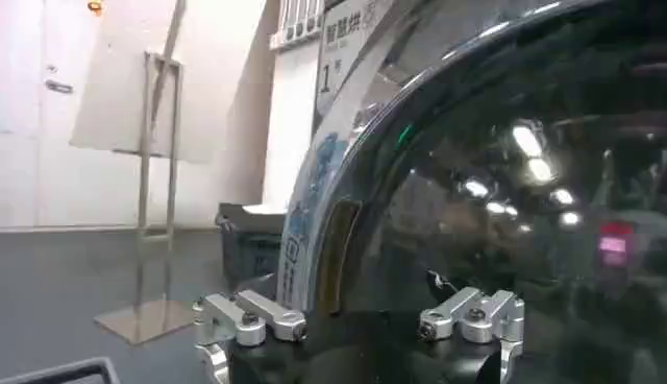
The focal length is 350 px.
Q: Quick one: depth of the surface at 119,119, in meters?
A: ~1.164 meters
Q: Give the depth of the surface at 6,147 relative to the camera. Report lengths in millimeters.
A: ~2283 millimeters
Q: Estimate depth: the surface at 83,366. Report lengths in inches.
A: ~27.4 inches
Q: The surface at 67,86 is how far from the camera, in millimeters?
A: ~2439 millimeters
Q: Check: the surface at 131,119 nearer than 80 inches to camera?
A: Yes
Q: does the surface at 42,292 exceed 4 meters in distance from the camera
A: No
